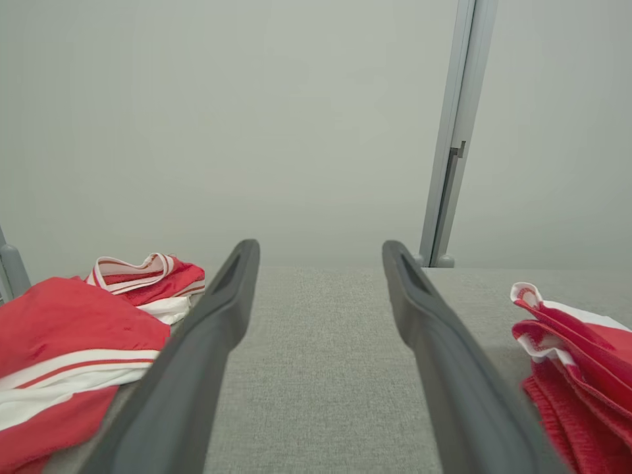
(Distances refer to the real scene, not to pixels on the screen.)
Between the point at 577,37 and the point at 629,206, how far is it? Roughly is fine.
Approx. 402 mm
Between the point at 87,357 and the point at 240,258, how far is it? Roughly is fine.
Approx. 228 mm
Between the point at 104,95 and the point at 308,52, how far is it? Roughly is fine.
Approx. 402 mm
Which of the two, the point at 308,52 or the point at 629,206, is further from the camera?
The point at 629,206
Who is nearer to the camera, the point at 577,37 or the point at 240,258?
The point at 240,258
Which one is closer up, the point at 87,357 or the point at 104,95?
The point at 87,357
